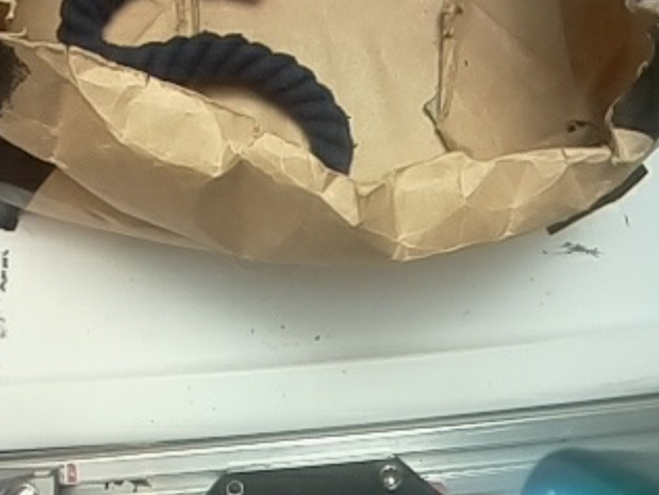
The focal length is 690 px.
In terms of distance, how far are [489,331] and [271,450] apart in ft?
0.343

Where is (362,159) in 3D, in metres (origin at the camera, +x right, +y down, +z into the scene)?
(0.014, -0.037, 0.291)

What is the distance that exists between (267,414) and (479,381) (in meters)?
0.090

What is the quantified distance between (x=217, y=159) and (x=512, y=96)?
162 mm

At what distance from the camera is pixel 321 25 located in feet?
0.972

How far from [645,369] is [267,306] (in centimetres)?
16.4

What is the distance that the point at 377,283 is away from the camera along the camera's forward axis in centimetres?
29.3

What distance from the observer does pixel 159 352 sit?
281 millimetres

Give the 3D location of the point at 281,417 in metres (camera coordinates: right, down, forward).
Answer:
(-0.019, 0.071, 0.285)

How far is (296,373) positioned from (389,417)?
4.3cm

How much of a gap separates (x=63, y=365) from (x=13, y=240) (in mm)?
58

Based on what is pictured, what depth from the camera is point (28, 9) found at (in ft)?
0.932

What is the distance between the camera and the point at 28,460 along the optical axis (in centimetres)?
27.5

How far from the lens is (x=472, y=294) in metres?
0.298

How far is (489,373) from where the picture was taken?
296 mm

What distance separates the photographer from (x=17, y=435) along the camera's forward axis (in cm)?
27.2

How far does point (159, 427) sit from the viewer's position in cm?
27.8

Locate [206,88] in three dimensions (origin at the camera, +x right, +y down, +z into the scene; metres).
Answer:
(-0.050, -0.066, 0.282)
